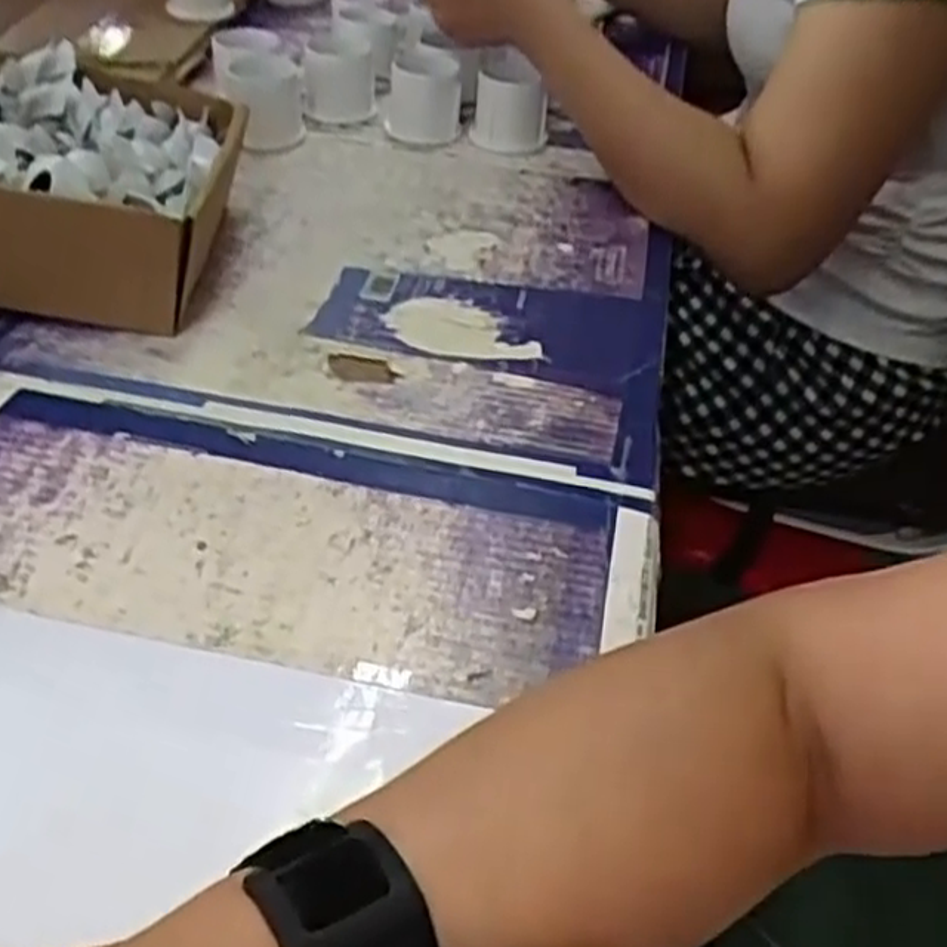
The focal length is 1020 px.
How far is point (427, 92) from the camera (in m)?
0.72
